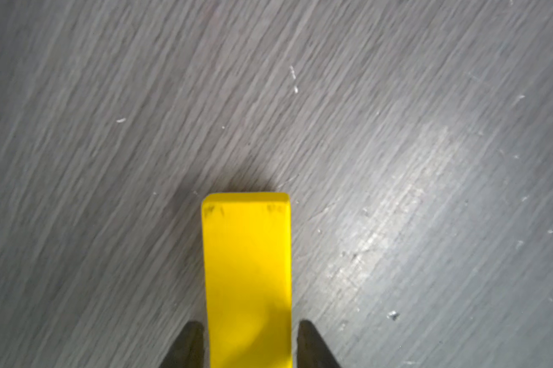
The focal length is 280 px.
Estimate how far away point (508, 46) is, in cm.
10.0
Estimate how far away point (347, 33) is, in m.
0.10
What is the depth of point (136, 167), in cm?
10.3
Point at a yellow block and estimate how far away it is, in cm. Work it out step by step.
Pixel: (234, 333)
Edge pixels: (208, 318), (290, 316)
Apparent size = sqrt((290 - 208)**2 + (318 - 316)**2) = 82 px
Real size ~ 2.6 cm
Distance from the camera = focal length * real size / apparent size = 280 * 2.6 / 82 = 8.9 cm
